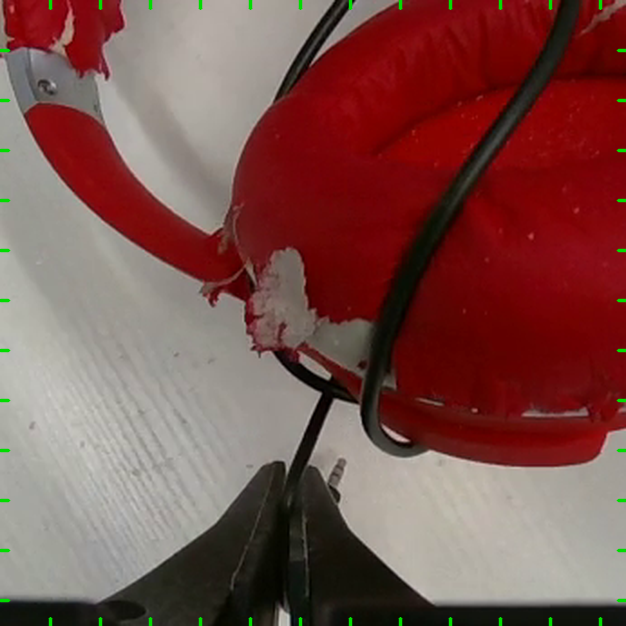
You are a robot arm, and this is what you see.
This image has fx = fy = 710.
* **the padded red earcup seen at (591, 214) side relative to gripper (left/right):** Right
